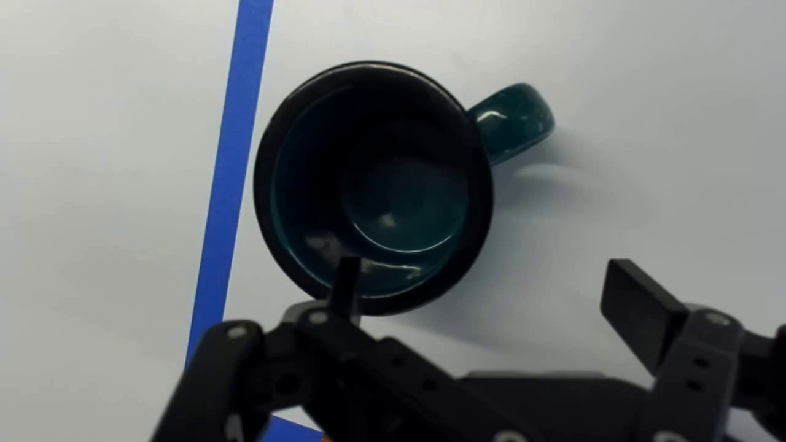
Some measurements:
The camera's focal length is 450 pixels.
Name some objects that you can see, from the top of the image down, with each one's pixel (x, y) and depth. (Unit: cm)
- blue tape: [253, 21], 28.3 cm
- dark teal mug: [376, 162], 25.6 cm

